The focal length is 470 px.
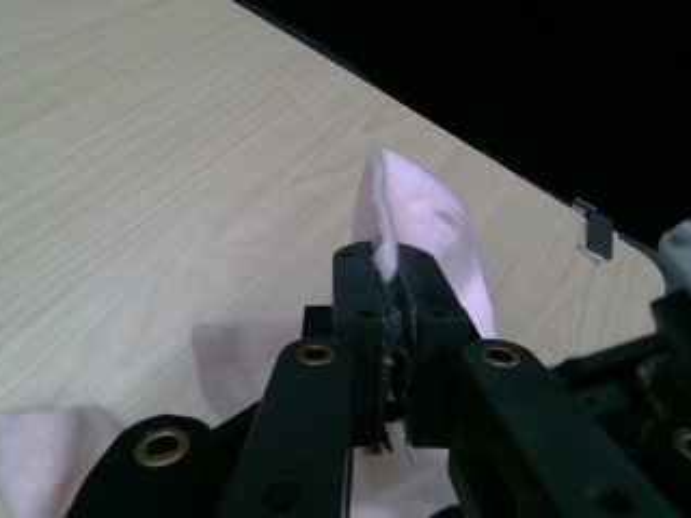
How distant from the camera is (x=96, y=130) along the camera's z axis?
30.9cm

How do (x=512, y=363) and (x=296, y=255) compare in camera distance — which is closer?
(x=512, y=363)

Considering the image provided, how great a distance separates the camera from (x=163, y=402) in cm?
22.2

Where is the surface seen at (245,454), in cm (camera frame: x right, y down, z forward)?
(-1.1, 2.2, 5.3)

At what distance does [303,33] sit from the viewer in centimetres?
50.6

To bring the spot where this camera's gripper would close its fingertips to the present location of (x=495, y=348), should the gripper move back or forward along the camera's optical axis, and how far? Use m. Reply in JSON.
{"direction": "back", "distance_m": 0.041}

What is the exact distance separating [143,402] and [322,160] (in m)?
0.203

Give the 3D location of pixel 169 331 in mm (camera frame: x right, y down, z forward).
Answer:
(-92, 38, 243)

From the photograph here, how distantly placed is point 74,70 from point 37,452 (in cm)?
28.2

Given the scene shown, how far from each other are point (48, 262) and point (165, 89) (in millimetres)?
164

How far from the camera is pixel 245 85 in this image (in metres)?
0.373

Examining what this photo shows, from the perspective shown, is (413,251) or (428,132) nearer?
(413,251)

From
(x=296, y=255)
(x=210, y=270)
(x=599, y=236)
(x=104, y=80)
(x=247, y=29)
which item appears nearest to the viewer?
(x=210, y=270)

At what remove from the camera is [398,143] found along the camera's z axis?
0.377m

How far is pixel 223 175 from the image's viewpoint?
0.312 m

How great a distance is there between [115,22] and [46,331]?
0.280 metres

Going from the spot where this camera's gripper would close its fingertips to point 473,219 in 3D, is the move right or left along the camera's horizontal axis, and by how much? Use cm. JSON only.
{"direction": "right", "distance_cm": 8.7}

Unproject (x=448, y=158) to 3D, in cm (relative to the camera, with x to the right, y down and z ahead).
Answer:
(8.3, -8.2, 38.2)

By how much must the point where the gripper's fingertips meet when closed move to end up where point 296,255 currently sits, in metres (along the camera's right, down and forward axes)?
(-0.038, -0.010, 0.176)

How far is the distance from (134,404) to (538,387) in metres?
0.206

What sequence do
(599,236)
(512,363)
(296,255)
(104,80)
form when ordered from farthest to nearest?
(599,236)
(104,80)
(296,255)
(512,363)

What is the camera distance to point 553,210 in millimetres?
375

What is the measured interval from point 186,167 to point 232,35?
0.548 feet

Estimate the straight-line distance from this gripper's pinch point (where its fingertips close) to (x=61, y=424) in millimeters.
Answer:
144

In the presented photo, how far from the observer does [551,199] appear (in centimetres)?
38.3

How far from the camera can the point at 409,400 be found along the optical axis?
0.269ft

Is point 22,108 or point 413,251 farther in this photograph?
point 22,108
